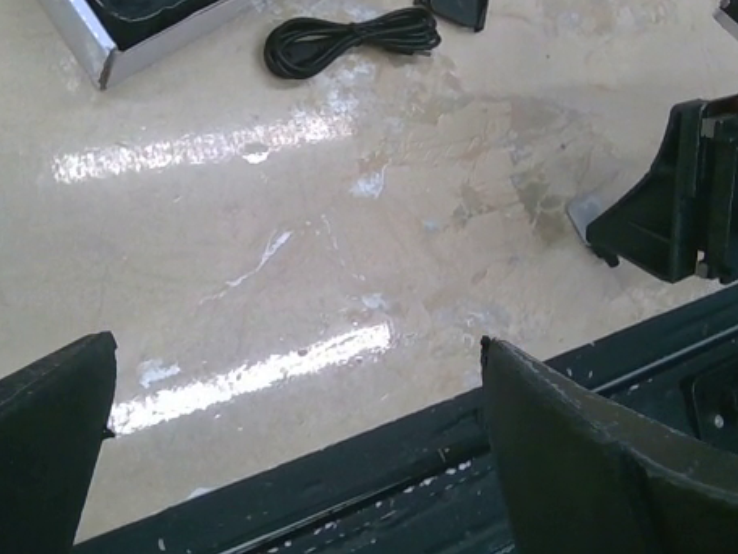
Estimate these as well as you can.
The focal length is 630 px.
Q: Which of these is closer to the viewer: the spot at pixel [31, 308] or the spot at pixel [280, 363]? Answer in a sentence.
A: Of the spot at pixel [31, 308] and the spot at pixel [280, 363], the camera is closer to the spot at pixel [31, 308].
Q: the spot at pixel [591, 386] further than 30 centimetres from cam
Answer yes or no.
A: yes
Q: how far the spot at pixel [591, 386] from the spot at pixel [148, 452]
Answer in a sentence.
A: As the crow flies, the spot at pixel [591, 386] to the spot at pixel [148, 452] is 30.5 centimetres.
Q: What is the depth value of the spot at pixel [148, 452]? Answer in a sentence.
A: The distance from the camera to the spot at pixel [148, 452] is 32.1 centimetres.
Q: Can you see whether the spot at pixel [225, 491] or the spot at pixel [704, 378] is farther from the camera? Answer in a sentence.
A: In terms of distance to the camera, between the spot at pixel [225, 491] and the spot at pixel [704, 378] the larger belongs to the spot at pixel [704, 378].
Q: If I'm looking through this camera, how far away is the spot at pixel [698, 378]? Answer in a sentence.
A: From the viewpoint of this photo, the spot at pixel [698, 378] is 49.5 centimetres away.
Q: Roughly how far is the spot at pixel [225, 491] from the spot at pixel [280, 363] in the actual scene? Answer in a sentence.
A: The distance separating the spot at pixel [225, 491] and the spot at pixel [280, 363] is roughly 7.3 centimetres.
